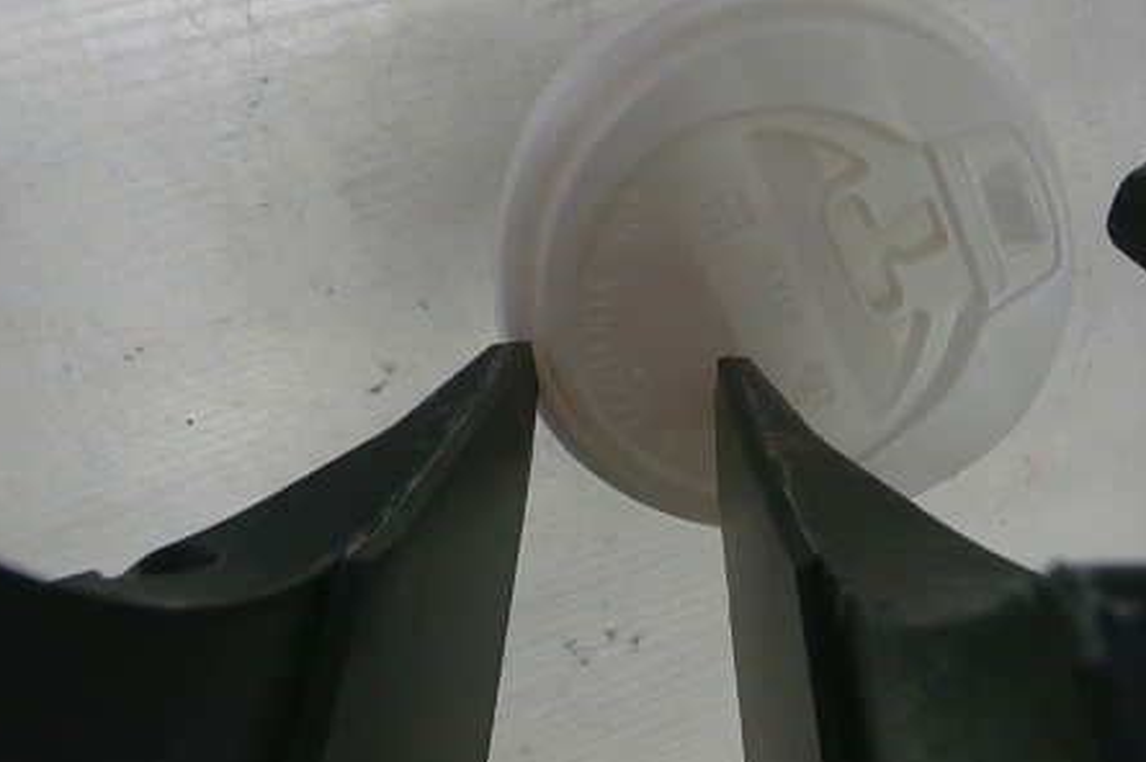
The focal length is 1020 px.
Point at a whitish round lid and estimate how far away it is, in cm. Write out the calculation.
Pixel: (789, 173)
Endpoints: (498, 283), (1062, 204)
Apparent size = √((1062 - 498)² + (283 - 204)²) = 570 px
Physical size ≈ 8.2 cm
Depth = focal length × physical size / apparent size = 1020 × 8.2 / 570 = 14.7 cm
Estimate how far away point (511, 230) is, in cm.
14.5
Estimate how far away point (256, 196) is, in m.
0.245
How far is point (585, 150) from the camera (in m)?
0.137
